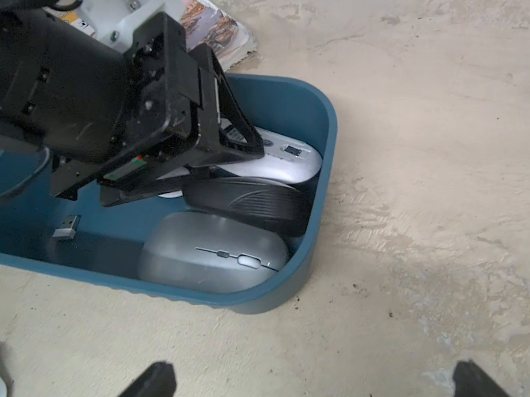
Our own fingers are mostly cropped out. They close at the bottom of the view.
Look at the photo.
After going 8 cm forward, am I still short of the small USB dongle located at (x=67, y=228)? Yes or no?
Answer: Yes
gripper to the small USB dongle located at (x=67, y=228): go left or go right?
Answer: Left
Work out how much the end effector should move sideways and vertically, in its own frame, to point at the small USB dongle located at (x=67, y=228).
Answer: Left 20.5 cm, then down 6.3 cm
